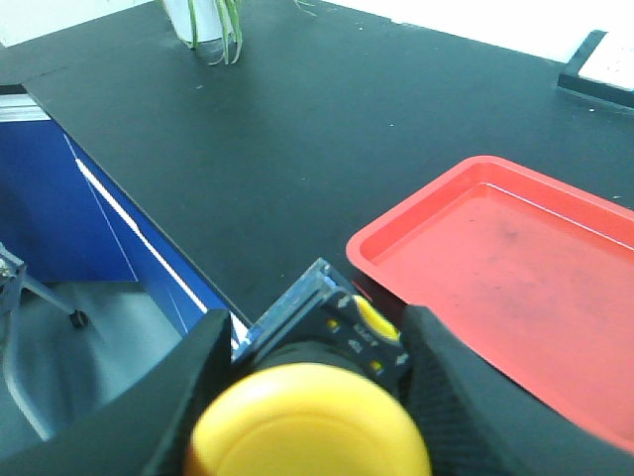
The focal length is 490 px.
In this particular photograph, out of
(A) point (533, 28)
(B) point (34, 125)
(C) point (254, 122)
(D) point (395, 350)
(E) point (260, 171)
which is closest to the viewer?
(D) point (395, 350)

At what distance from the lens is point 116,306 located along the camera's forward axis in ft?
5.364

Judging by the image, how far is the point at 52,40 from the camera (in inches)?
50.58

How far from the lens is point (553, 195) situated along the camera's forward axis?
58.3 centimetres

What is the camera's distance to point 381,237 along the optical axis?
56.3 cm

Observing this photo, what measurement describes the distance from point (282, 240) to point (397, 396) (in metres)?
0.501

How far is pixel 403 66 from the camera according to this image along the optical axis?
94.3 centimetres

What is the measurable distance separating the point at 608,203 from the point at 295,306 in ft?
1.776

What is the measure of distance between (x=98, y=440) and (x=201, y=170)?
70.5cm

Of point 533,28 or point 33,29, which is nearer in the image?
point 533,28

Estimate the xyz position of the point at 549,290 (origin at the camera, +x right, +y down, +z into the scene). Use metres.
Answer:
(0.234, 0.065, 0.504)

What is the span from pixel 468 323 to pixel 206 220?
356 mm

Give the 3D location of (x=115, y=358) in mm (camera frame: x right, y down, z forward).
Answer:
(-601, 398, 1489)

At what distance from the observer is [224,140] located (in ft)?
2.651

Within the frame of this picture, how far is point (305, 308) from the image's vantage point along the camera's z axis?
0.114 metres

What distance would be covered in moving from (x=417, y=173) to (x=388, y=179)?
4.2 centimetres

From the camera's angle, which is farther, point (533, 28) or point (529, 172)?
point (533, 28)

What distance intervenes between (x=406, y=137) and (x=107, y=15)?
3.462ft

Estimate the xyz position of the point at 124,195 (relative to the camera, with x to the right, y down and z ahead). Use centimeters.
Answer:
(-28.6, -4.3, 73.8)

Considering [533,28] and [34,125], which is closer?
[533,28]

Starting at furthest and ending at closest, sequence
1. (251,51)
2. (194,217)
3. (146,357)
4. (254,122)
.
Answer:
(146,357) > (251,51) > (254,122) > (194,217)

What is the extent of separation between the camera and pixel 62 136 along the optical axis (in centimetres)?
118.0

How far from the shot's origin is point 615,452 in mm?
68
